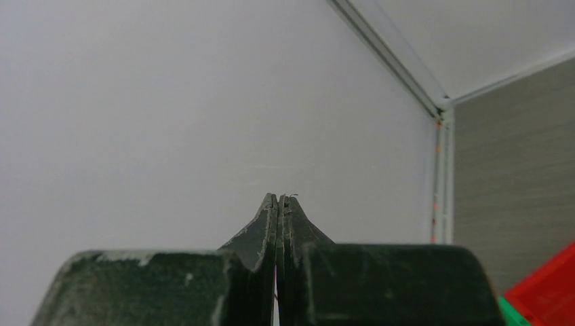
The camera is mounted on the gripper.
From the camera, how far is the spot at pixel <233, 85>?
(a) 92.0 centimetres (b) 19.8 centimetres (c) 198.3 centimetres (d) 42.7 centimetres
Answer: d
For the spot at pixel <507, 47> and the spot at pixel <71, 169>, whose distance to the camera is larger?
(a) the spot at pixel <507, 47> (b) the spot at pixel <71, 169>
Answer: a
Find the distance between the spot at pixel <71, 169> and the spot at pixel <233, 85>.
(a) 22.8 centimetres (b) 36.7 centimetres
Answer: a
